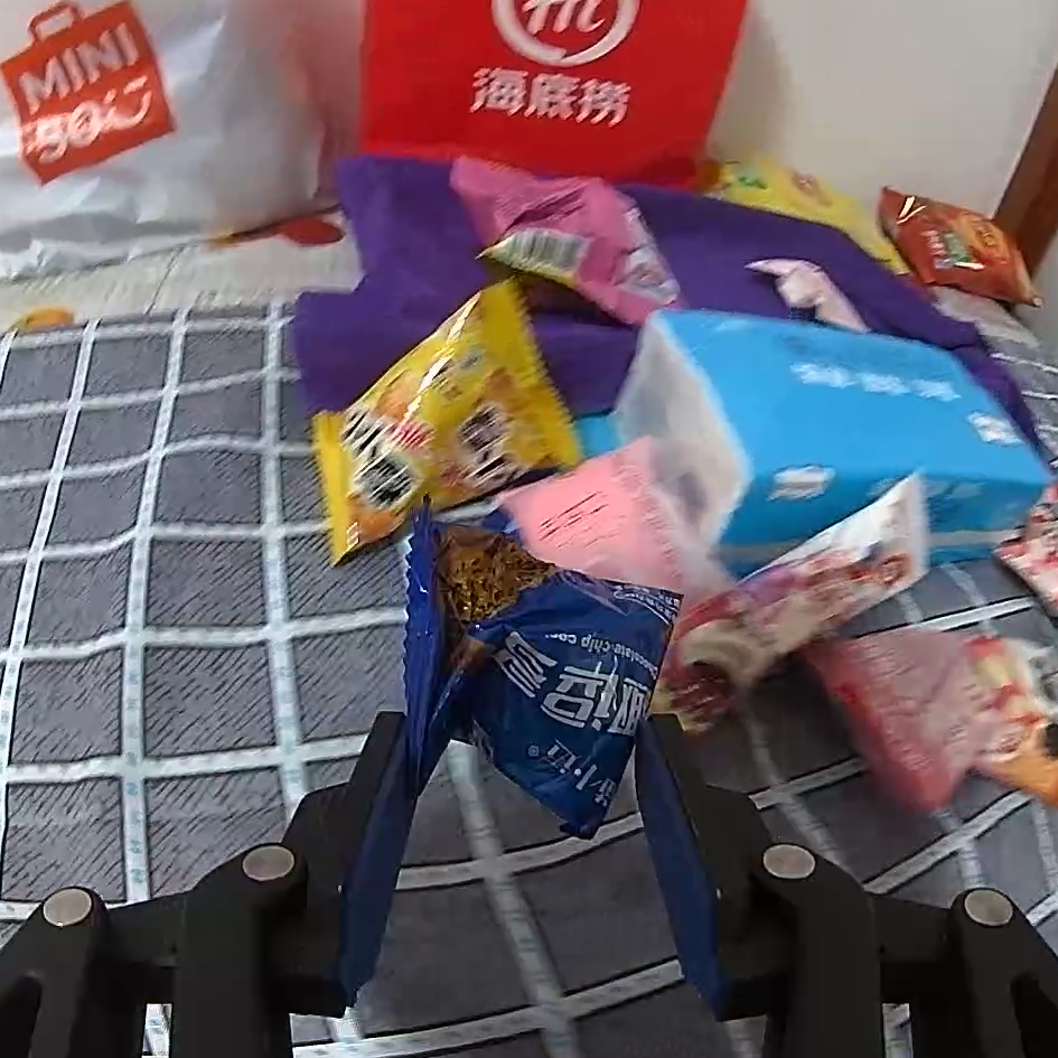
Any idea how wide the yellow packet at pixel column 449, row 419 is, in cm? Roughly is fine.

Roughly 5 cm

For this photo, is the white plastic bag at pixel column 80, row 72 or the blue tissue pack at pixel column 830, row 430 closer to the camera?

The blue tissue pack

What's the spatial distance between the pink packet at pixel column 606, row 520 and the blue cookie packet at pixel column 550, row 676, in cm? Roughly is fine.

Roughly 9 cm

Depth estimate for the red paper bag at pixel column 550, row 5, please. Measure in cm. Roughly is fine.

Roughly 31 cm

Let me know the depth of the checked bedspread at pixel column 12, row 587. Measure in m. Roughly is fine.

Roughly 0.18 m

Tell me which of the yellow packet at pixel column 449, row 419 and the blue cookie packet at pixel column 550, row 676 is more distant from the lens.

The yellow packet

